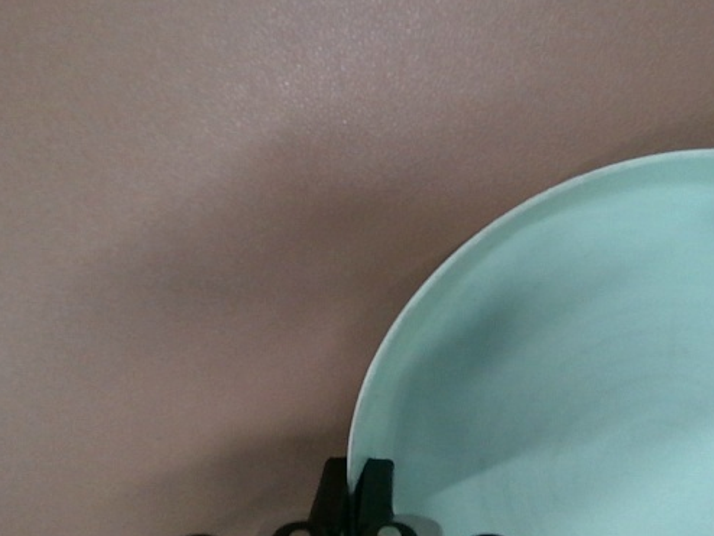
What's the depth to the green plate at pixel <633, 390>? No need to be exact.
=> 15 cm
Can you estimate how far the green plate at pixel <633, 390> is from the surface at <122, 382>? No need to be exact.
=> 15 cm
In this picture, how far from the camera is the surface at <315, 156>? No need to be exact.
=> 15 cm
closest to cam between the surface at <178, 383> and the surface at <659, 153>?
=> the surface at <659, 153>
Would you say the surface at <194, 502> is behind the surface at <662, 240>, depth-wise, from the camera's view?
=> yep
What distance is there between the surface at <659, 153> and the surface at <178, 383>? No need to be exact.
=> 14 cm
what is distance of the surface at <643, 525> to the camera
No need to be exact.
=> 16 cm
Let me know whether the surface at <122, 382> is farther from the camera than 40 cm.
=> nope
